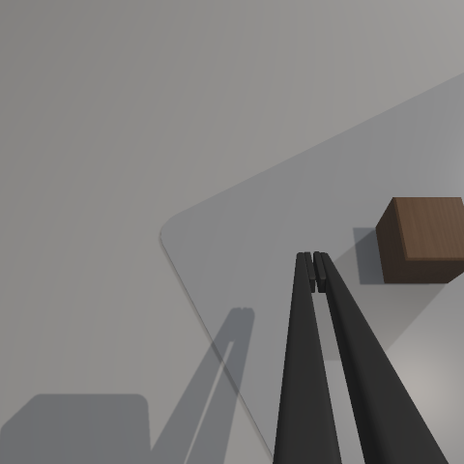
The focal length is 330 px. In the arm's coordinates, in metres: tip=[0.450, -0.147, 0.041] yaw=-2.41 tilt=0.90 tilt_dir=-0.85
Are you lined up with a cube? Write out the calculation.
Cube: at (425, 240)
Where the gripper would land if it went straight down: (298, 308)
Error right in the picture ≈ 0.059 m
Error up in the picture ≈ 0.024 m
Picture right, in the arm's axes = (cos(yaw), sin(yaw)) = (cos(-2.41), sin(-2.41)) = (-0.744, -0.668)
Picture up, in the arm's axes = (-sin(yaw), cos(yaw)) = (0.668, -0.744)
Move = error right × picture right + error up × picture up = 0.059 × (-0.744, -0.668) + 0.024 × (0.668, -0.744) = (-0.028, -0.057) m
Target = tip + move = (0.450, -0.147) + (-0.028, -0.057) = (0.422, -0.204) m
Length of the move = √((-0.028)² + (-0.057)²) = 0.064 m
Lined up (within 0.02 m)? 0.064 ≥ 0.02, so no
